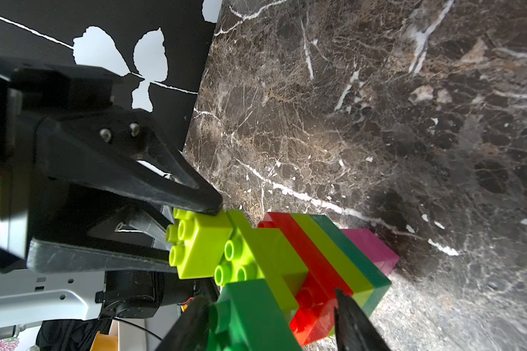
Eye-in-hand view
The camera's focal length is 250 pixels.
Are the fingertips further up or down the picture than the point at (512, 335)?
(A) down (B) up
(B) up
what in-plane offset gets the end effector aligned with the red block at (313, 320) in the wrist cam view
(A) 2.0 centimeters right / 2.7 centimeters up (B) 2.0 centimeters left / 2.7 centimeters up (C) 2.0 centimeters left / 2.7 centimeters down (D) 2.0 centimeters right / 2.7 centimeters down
(D) 2.0 centimeters right / 2.7 centimeters down
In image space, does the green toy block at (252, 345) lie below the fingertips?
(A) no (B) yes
(B) yes
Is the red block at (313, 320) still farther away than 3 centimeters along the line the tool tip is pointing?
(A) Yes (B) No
(B) No
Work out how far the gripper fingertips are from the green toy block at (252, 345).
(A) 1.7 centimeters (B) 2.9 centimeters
(A) 1.7 centimeters
